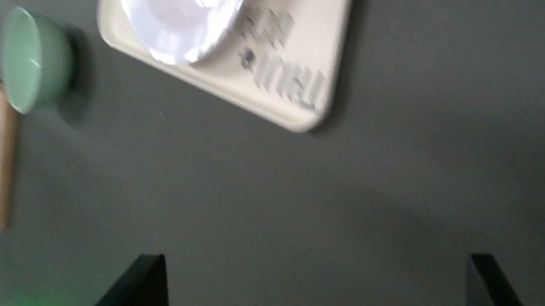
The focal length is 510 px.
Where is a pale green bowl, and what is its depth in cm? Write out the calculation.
Pixel: (41, 77)
Endpoints: (36, 15), (36, 107)
Size in the image = 107 − 15 = 92 px
Actual size ≈ 11.9 cm
Depth = focal length × actual size ÷ size in the image = 510 × 11.9 ÷ 92 = 66.0 cm
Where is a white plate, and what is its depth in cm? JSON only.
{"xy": [180, 9], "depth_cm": 51.7}
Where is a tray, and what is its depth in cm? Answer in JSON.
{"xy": [276, 63], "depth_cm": 43.0}
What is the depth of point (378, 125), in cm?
36.7
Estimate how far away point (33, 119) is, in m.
0.78
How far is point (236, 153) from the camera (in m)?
0.47
